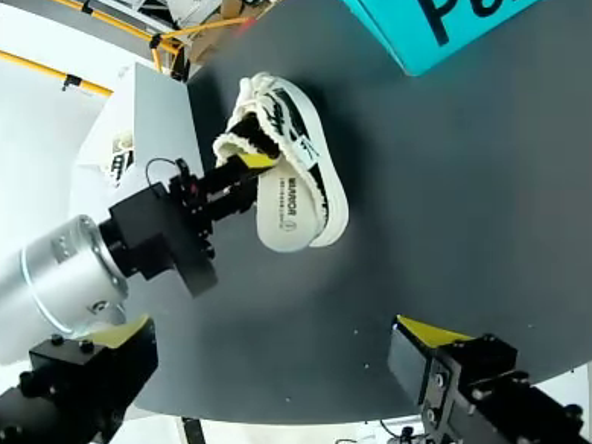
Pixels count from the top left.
Judging from the image, how far is the shoe at [291, 181] from the surface at [19, 263]? Use centimeters.
Approx. 29.6 cm
How far back from the lens is the surface at [23, 237]? Use centimeters.
Approx. 114.4 cm
The surface at [85, 37] farther than the surface at [405, 412] by? Use centimeters.
Approx. 122.1 cm
